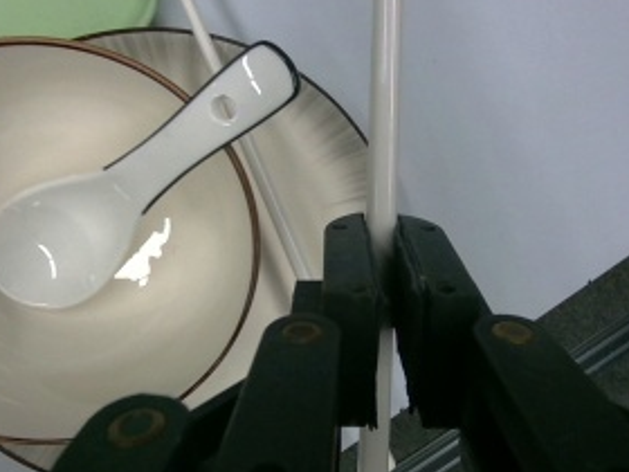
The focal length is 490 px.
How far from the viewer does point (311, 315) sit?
7.6 cm

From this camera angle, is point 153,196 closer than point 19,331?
Yes

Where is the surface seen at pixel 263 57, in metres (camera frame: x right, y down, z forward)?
(-0.013, -0.045, 0.123)

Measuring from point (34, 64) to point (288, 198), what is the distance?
10.4cm

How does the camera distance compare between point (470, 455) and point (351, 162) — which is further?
point (351, 162)

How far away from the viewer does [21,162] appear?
166 millimetres

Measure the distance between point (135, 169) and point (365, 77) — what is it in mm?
112

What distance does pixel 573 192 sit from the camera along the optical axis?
241mm

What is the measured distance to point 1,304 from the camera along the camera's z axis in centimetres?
17.9

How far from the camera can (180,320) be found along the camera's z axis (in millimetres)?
185

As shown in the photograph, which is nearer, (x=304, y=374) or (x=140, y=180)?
(x=304, y=374)

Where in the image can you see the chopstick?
(380, 126)

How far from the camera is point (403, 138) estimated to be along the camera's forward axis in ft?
0.722

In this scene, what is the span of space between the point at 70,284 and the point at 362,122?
5.26 inches

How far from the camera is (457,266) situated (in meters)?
0.084

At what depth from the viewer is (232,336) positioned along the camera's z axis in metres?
0.148

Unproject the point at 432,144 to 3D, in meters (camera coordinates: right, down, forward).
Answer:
(0.055, -0.042, 0.223)

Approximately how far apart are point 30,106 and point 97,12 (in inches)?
2.34
